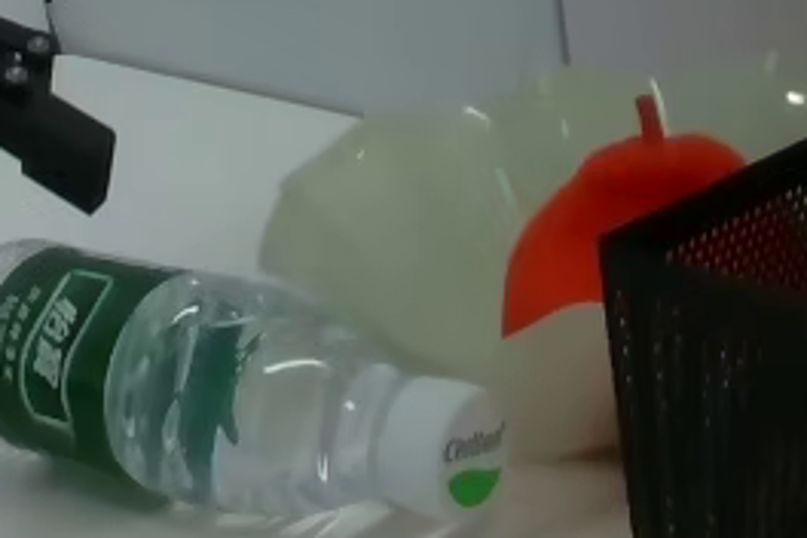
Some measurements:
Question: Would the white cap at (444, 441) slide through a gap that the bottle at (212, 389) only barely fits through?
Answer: Yes.

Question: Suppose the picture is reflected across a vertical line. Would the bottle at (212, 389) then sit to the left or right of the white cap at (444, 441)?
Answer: Right.

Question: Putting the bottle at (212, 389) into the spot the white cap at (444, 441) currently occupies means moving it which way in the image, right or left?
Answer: Right.

